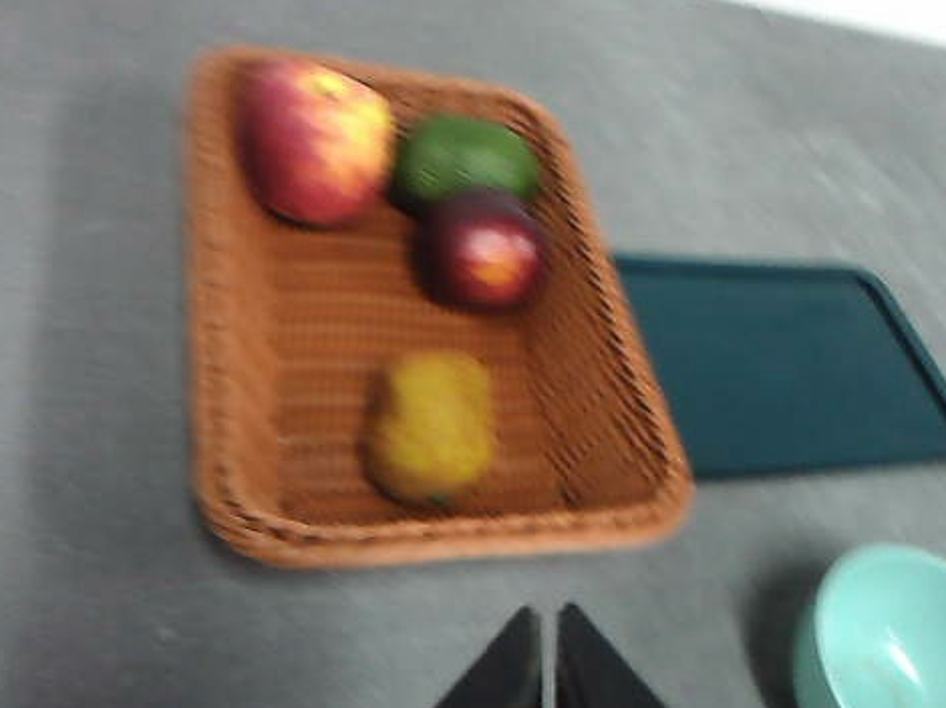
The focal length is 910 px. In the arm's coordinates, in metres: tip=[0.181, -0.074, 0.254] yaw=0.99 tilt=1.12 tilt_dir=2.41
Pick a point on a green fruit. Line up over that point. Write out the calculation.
Green fruit: at (465, 159)
Where the gripper would land: below the picture
Gap right in the picture ≈ 0.003 m
Gap up in the picture ≈ 0.355 m
Picture right, in the arm's axes = (cos(yaw), sin(yaw)) = (cos(0.99), sin(0.99)) = (0.549, 0.836)
Picture up, in the arm's axes = (-sin(yaw), cos(yaw)) = (-0.836, 0.549)
Move = gap right * picture right + gap up * picture up = 0.003 * (0.549, 0.836) + 0.355 * (-0.836, 0.549) = (-0.295, 0.197) m
Goal = tip + move = (0.181, -0.074) + (-0.295, 0.197) = (-0.114, 0.123) m
Distance to move = sqrt((-0.295)^2 + 0.197^2) = 0.355 m
Lined up already (within 0.02 m)? 0.355 >= 0.02, so no
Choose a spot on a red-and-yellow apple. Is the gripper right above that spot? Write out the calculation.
Red-and-yellow apple: at (317, 141)
Where the gripper would land: below the picture
Gap right in the picture ≈ -0.068 m
Gap up in the picture ≈ 0.325 m
Picture right, in the arm's axes = (cos(yaw), sin(yaw)) = (cos(0.99), sin(0.99)) = (0.549, 0.836)
Picture up, in the arm's axes = (-sin(yaw), cos(yaw)) = (-0.836, 0.549)
Move = gap right * picture right + gap up * picture up = -0.068 * (0.549, 0.836) + 0.325 * (-0.836, 0.549) = (-0.309, 0.122) m
Goal = tip + move = (0.181, -0.074) + (-0.309, 0.122) = (-0.128, 0.048) m
Distance to move = sqrt((-0.309)^2 + 0.122^2) = 0.332 m
Lined up (within 0.02 m)? 0.332 >= 0.02, so no
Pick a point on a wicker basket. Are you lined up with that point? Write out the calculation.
Wicker basket: at (276, 375)
Where the gripper would land: below the picture
Gap right in the picture ≈ -0.064 m
Gap up in the picture ≈ 0.230 m
Picture right, in the arm's axes = (cos(yaw), sin(yaw)) = (cos(0.99), sin(0.99)) = (0.549, 0.836)
Picture up, in the arm's axes = (-sin(yaw), cos(yaw)) = (-0.836, 0.549)
Move = gap right * picture right + gap up * picture up = -0.064 * (0.549, 0.836) + 0.230 * (-0.836, 0.549) = (-0.227, 0.073) m
Goal = tip + move = (0.181, -0.074) + (-0.227, 0.073) = (-0.046, -0.001) m
Distance to move = sqrt((-0.227)^2 + 0.073^2) = 0.238 m
Lined up (within 0.02 m)? 0.238 >= 0.02, so no
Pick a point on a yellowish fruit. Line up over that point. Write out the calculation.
Yellowish fruit: at (431, 427)
Where the gripper would land: below the picture
Gap right in the picture ≈ 0.004 m
Gap up in the picture ≈ 0.184 m
Picture right, in the arm's axes = (cos(yaw), sin(yaw)) = (cos(0.99), sin(0.99)) = (0.549, 0.836)
Picture up, in the arm's axes = (-sin(yaw), cos(yaw)) = (-0.836, 0.549)
Move = gap right * picture right + gap up * picture up = 0.004 * (0.549, 0.836) + 0.184 * (-0.836, 0.549) = (-0.152, 0.104) m
Goal = tip + move = (0.181, -0.074) + (-0.152, 0.104) = (0.029, 0.030) m
Distance to move = sqrt((-0.152)^2 + 0.104^2) = 0.184 m
Lined up already (within 0.02 m)? 0.184 >= 0.02, so no
